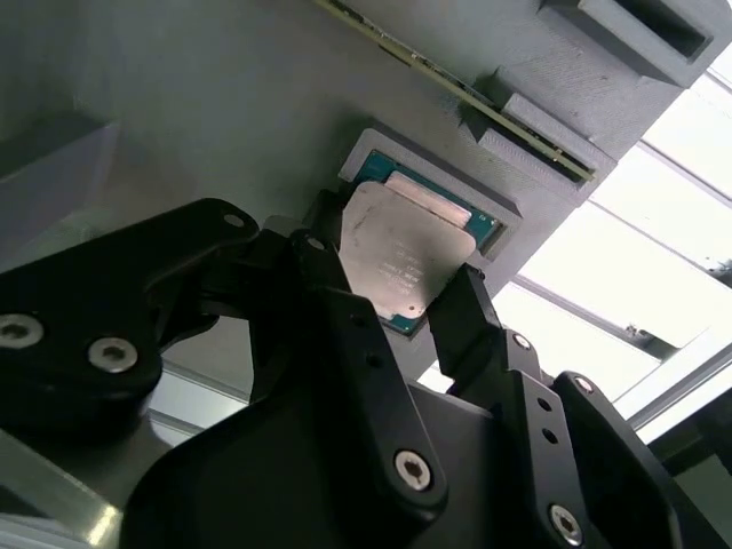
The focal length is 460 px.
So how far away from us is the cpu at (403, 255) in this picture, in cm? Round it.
15 cm
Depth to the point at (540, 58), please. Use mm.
127 mm
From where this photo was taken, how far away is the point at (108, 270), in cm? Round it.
8 cm
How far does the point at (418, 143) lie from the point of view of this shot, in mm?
142 mm
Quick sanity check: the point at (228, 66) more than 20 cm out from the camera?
no
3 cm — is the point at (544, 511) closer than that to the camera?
no
